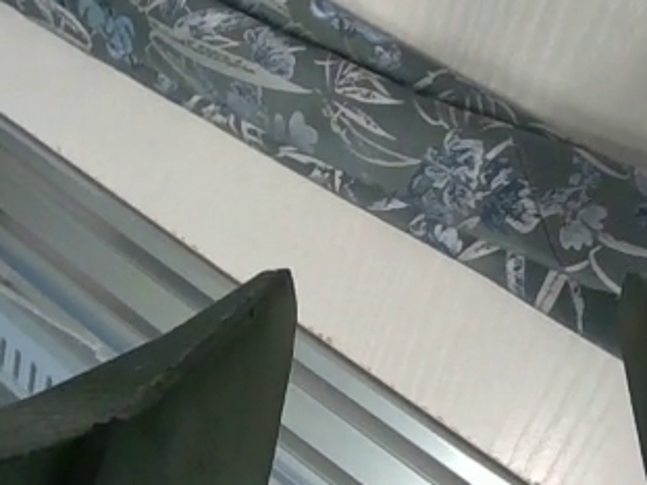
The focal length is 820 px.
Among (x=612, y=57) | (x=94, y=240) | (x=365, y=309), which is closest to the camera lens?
(x=612, y=57)

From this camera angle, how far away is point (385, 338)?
273 millimetres

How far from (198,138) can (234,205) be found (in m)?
0.027

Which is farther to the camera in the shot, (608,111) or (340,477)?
(340,477)

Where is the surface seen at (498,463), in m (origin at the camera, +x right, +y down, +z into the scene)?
(0.057, 0.072, 0.264)

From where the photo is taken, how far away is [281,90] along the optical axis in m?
0.265

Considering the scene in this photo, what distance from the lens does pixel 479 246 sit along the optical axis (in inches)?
9.19

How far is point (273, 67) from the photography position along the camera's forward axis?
0.266 m

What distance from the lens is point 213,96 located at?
283 mm

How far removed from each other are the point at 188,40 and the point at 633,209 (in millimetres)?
158

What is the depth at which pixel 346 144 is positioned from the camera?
0.255 m

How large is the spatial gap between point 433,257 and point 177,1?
122 mm

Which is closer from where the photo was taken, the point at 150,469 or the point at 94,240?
the point at 150,469

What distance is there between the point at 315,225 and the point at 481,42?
85 mm

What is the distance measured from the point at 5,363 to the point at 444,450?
0.228m

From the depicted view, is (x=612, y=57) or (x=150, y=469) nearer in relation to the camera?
(x=150, y=469)

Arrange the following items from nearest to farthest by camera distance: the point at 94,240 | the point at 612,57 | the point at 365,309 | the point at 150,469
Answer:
the point at 150,469, the point at 612,57, the point at 365,309, the point at 94,240

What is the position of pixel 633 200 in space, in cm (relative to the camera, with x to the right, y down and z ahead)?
(8.2, -1.1, 20.7)

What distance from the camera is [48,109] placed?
1.140 feet

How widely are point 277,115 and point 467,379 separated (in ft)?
0.342

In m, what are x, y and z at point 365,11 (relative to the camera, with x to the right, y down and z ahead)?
(0.013, -0.070, 0.246)

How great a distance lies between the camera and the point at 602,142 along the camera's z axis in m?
0.215

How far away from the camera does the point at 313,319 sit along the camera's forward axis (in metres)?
0.290
